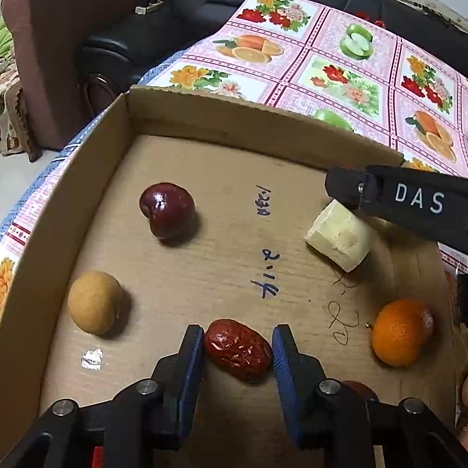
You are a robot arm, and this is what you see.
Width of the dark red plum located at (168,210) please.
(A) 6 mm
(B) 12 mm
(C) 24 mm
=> (C) 24 mm
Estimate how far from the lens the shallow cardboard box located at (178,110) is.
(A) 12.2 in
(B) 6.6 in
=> (B) 6.6 in
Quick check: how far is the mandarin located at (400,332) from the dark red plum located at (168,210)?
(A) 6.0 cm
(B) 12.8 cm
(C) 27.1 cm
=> (B) 12.8 cm
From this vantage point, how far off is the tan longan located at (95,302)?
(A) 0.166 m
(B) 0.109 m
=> (B) 0.109 m
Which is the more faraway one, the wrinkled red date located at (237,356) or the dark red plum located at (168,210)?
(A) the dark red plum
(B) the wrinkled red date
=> (A) the dark red plum
